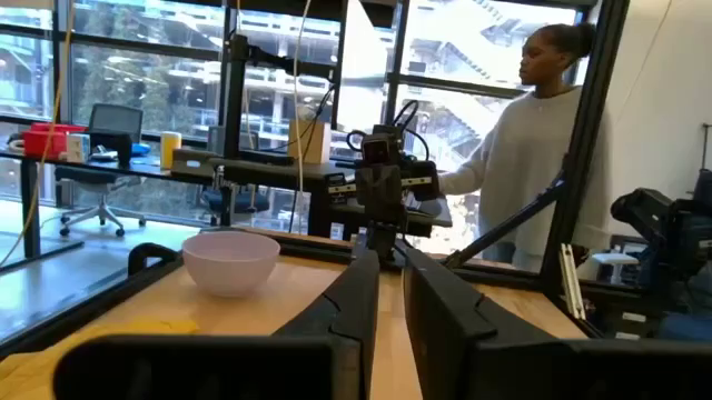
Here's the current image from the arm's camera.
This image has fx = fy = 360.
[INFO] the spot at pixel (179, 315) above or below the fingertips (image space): below
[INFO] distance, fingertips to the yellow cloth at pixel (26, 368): 41.9 cm
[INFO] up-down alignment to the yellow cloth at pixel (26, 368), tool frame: down by 20.6 cm
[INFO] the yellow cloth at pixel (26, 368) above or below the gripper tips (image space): below
